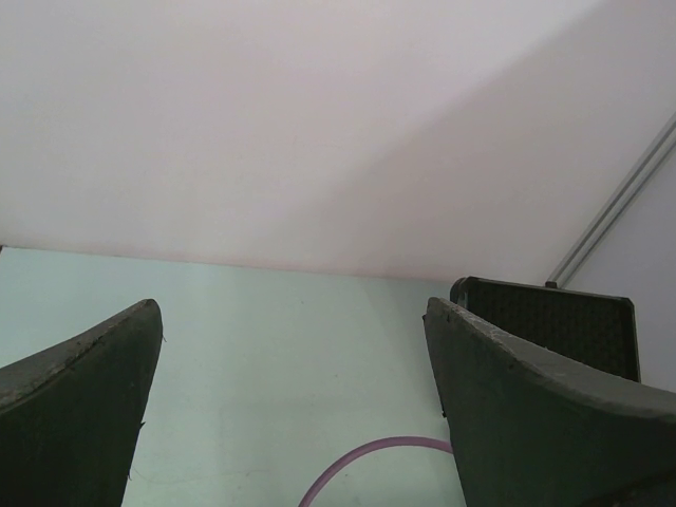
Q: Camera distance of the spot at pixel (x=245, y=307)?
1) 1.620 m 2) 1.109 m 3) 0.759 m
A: 3)
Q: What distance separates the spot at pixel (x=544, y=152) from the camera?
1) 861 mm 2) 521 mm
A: 1)
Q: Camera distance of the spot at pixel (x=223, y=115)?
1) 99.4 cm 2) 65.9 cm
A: 2)
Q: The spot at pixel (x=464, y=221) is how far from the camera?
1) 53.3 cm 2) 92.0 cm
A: 2)
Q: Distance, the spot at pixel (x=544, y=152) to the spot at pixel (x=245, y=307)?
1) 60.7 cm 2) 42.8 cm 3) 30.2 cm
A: 1)
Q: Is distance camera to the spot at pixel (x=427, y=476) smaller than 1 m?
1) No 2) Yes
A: 2)
